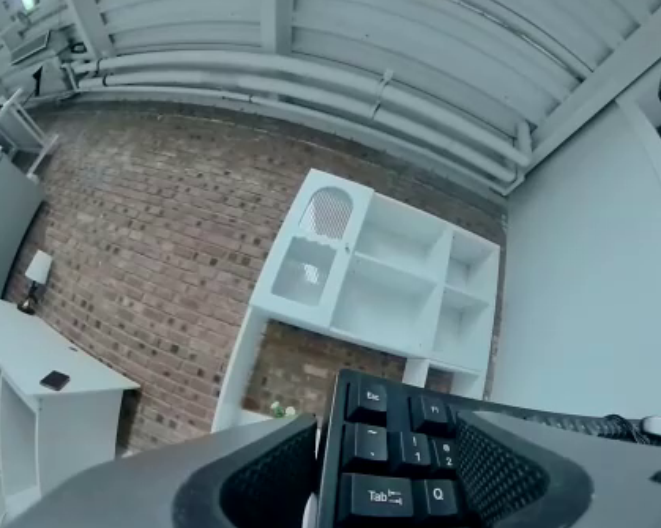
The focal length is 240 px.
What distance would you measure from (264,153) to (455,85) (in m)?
1.33

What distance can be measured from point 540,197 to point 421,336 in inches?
49.65

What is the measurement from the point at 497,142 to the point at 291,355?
5.404ft

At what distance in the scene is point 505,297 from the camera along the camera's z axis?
126.5 centimetres

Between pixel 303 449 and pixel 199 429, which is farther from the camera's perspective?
pixel 199 429

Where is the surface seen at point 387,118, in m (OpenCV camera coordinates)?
(0.306, -0.893, 1.330)

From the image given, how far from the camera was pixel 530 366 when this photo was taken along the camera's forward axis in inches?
34.55

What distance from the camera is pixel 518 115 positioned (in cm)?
120.2

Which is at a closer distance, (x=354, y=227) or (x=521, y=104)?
(x=354, y=227)

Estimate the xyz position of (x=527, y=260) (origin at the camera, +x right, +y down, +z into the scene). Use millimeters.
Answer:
(1205, -52, 1158)

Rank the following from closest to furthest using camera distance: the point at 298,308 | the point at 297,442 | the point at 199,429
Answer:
the point at 297,442 < the point at 298,308 < the point at 199,429

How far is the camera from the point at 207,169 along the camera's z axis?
147.7 centimetres

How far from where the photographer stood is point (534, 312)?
98.3 cm

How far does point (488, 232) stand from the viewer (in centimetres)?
143.4

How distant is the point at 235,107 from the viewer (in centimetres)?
168.8

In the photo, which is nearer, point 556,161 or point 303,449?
point 303,449

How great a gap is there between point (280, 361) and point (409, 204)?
119.0 cm

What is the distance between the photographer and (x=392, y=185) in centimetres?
150.3

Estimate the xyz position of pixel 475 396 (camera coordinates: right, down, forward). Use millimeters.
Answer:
(602, 568, 791)

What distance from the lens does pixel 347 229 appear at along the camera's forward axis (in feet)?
3.25

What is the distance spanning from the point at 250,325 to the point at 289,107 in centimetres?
141.5

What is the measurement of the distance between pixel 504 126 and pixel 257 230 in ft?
5.86

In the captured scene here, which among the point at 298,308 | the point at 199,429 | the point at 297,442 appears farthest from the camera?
the point at 199,429
